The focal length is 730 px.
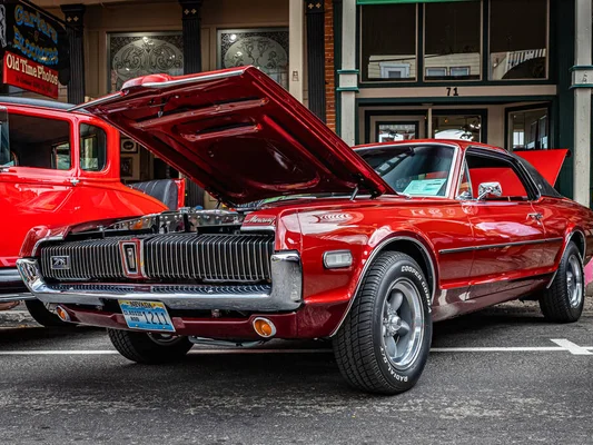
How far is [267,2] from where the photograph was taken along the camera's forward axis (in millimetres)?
12993

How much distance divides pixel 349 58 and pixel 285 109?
26.2 ft

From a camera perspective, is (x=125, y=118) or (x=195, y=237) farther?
(x=125, y=118)

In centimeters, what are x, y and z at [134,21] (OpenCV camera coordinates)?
(-298, -369, 1337)

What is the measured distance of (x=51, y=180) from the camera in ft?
20.4

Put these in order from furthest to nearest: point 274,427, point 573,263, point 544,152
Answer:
point 544,152
point 573,263
point 274,427

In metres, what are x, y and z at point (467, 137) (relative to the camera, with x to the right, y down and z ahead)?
(2.99, -1.49, 12.70)

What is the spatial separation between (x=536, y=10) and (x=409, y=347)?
382 inches

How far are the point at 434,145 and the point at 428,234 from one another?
42.6 inches

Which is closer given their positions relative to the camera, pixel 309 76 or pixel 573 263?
pixel 573 263

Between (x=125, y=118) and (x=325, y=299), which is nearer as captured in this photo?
(x=325, y=299)

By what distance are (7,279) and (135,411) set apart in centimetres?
241

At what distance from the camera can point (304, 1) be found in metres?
12.1

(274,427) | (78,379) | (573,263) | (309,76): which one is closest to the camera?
(274,427)

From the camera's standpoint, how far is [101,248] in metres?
4.07

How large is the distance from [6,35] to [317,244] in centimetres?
830

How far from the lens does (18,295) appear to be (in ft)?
18.6

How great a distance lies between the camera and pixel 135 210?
6988mm

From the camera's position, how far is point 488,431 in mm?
3350

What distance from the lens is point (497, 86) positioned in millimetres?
12008

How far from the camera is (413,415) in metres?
3.61

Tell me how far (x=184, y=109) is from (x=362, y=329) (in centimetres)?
172

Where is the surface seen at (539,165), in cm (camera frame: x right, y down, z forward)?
(337, -80, 1012)
